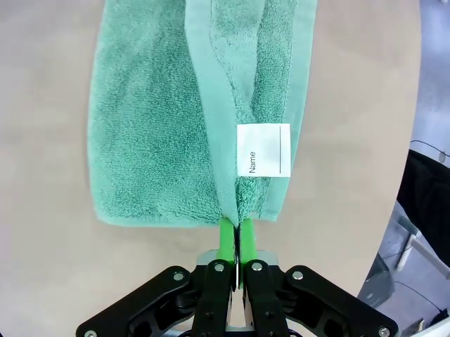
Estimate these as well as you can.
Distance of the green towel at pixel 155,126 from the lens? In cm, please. 17.8 cm
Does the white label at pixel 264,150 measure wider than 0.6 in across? yes
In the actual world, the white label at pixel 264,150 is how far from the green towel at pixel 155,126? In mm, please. 84 mm
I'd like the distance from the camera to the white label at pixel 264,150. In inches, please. 5.5 in
